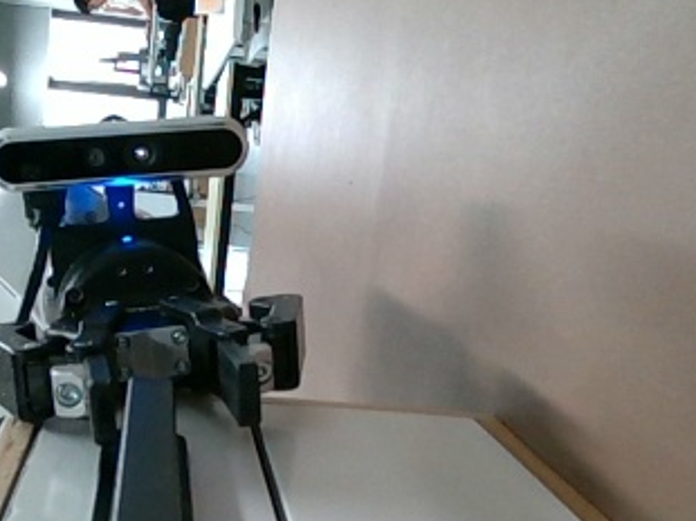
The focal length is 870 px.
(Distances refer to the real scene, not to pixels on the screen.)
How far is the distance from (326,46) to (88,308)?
2.003 ft

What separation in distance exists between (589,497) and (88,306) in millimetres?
204

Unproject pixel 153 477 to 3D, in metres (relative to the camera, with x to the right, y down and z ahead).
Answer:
(-0.043, 0.048, 0.186)

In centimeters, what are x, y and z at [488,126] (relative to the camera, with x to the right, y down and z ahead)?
(6.9, -6.6, 45.1)

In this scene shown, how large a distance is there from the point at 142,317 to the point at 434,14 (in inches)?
12.32

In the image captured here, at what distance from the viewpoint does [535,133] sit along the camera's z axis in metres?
0.40

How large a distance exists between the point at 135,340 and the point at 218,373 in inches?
1.28

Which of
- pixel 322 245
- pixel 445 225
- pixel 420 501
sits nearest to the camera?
pixel 420 501

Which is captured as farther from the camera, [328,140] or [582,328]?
[328,140]

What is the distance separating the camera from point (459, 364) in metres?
0.46

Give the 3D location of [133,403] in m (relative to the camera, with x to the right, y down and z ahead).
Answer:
(-0.059, 0.039, 0.234)

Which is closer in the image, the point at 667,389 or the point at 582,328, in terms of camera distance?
the point at 667,389

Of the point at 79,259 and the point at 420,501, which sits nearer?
the point at 420,501

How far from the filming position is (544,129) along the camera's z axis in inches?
15.23

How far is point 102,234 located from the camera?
14.77 inches

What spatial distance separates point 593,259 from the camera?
0.33 metres

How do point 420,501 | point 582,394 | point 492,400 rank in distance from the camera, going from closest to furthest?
point 420,501
point 582,394
point 492,400

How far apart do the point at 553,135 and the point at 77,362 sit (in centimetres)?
21.6

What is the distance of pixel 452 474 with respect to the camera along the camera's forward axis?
1.017 feet

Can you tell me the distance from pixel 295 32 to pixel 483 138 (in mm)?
716

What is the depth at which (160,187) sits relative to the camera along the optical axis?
390 millimetres

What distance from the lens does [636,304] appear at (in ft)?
0.99

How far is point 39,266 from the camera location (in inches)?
14.57
